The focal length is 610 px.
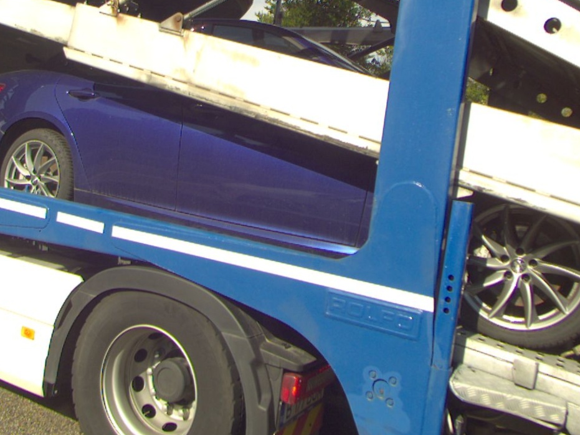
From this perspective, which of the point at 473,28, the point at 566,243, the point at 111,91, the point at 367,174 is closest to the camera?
the point at 473,28

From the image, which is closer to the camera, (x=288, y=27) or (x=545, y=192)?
(x=545, y=192)

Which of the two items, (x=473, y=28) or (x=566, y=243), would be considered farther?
(x=566, y=243)

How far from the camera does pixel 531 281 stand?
261 centimetres

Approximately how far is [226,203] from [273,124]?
1.46 feet

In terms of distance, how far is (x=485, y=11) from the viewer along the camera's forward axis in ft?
7.64

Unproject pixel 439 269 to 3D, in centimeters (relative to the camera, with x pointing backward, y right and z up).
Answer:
(-240, 55, -18)

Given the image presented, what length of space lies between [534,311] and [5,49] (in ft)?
15.0

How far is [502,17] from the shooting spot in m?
2.30

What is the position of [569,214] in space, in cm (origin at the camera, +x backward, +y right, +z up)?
(-235, 99, 1)

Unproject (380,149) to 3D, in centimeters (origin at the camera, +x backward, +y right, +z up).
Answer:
(-260, 37, 27)

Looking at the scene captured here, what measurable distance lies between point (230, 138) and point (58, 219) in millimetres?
1066

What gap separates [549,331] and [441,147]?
215 centimetres

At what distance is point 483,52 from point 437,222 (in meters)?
0.62

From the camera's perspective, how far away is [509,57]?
2344 millimetres

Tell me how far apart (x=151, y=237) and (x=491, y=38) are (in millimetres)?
1682

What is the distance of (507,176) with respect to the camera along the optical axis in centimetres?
243

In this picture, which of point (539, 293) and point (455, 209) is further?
point (539, 293)

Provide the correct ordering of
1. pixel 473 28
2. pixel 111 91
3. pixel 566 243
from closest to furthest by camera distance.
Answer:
pixel 473 28, pixel 566 243, pixel 111 91

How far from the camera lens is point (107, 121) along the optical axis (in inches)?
134

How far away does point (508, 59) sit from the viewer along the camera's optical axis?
2.29 m

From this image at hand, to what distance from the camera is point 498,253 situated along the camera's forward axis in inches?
92.1

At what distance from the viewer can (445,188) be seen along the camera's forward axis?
2375 millimetres
